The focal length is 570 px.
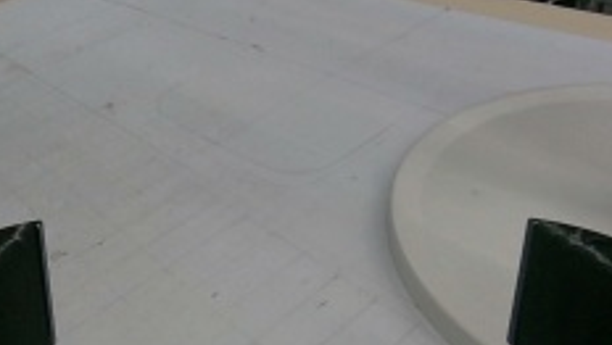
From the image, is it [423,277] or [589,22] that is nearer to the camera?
[423,277]

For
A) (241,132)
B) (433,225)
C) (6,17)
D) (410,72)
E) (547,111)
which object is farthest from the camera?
(6,17)

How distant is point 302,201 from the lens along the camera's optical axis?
279mm

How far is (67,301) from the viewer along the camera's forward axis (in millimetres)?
231

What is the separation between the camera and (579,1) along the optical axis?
66.83 inches

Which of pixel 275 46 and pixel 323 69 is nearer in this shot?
pixel 323 69

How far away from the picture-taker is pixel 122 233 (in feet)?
0.874

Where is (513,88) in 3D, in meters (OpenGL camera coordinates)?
(0.115, 0.047, -0.352)

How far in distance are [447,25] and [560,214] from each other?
0.228 meters

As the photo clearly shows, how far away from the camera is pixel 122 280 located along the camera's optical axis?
0.240 metres

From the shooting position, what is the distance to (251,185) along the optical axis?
292mm

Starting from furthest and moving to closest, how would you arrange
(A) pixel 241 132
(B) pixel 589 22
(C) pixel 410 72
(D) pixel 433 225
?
(B) pixel 589 22 → (C) pixel 410 72 → (A) pixel 241 132 → (D) pixel 433 225

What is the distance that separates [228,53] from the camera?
16.77 inches

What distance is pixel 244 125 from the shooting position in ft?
1.123

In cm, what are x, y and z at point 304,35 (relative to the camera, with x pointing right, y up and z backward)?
(-0.3, 10.1, -44.3)

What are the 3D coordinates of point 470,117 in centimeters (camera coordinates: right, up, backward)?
(8.1, 2.7, -30.6)

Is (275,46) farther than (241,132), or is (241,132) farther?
(275,46)

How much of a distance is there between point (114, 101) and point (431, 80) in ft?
0.669

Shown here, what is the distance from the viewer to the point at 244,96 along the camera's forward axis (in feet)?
1.218

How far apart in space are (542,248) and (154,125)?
28.7cm

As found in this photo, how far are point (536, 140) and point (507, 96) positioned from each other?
4.4cm

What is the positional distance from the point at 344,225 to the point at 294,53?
0.621ft

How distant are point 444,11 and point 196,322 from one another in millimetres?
328
